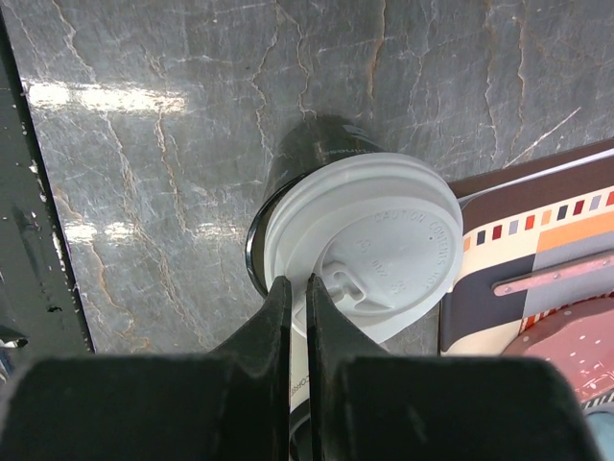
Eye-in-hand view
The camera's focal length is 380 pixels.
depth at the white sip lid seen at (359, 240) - 14.1 cm
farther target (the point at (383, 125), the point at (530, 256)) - the point at (530, 256)
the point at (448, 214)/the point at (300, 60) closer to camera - the point at (448, 214)
